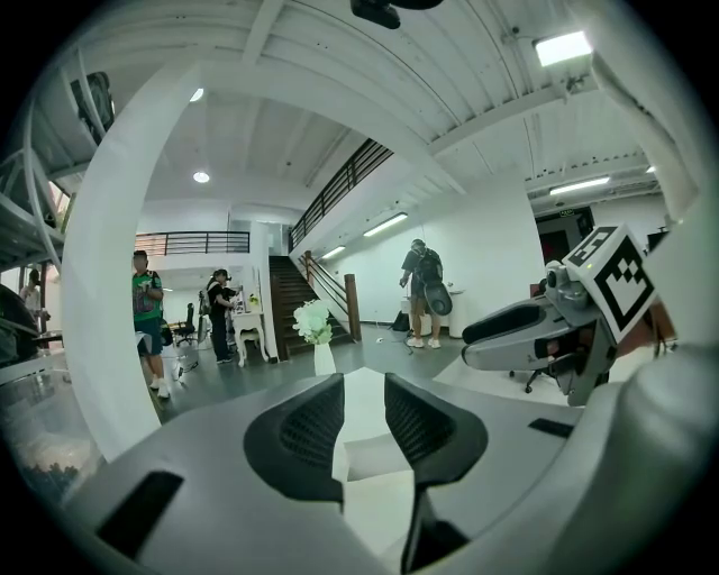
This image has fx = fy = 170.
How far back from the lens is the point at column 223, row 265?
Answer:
15.0 feet
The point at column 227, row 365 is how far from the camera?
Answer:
6.9 feet
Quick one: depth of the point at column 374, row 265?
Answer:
13.7 feet
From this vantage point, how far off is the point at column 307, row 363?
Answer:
7.3 feet
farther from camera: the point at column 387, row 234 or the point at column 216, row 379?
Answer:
the point at column 387, row 234
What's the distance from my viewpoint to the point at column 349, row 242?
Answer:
15.8 feet
